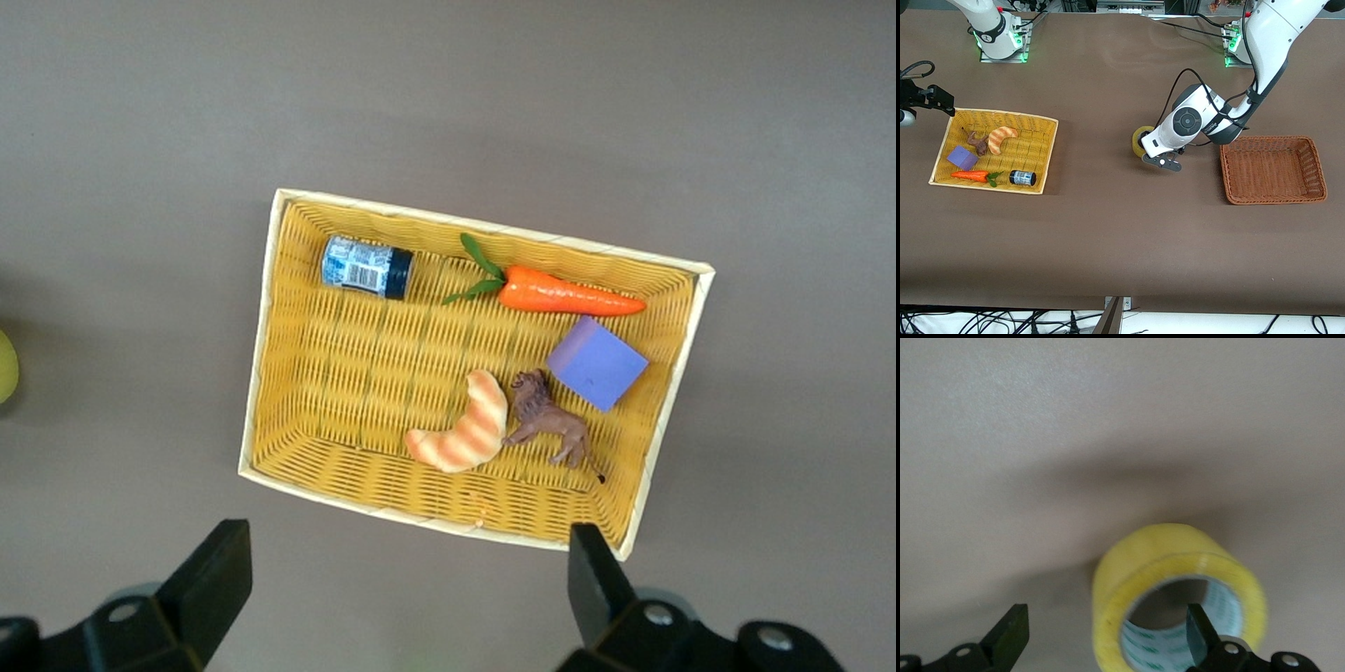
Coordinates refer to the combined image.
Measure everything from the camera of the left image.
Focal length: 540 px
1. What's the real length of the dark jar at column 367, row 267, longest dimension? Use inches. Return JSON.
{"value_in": 2.7}
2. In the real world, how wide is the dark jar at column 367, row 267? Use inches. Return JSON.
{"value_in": 1.5}
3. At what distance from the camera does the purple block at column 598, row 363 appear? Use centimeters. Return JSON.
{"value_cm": 43.7}
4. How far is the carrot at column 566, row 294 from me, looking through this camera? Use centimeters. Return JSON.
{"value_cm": 45.1}
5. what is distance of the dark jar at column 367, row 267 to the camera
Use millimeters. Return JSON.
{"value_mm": 427}
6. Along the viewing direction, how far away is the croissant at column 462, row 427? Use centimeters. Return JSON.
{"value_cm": 46.8}
